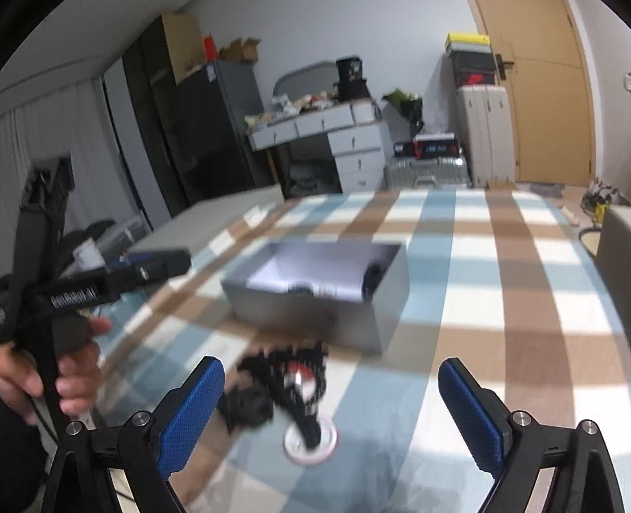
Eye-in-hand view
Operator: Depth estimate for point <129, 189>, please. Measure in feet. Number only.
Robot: 9.0
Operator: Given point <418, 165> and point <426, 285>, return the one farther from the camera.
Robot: point <418, 165>
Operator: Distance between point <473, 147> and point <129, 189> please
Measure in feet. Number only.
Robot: 11.4
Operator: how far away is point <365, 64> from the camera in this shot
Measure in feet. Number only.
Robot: 5.6
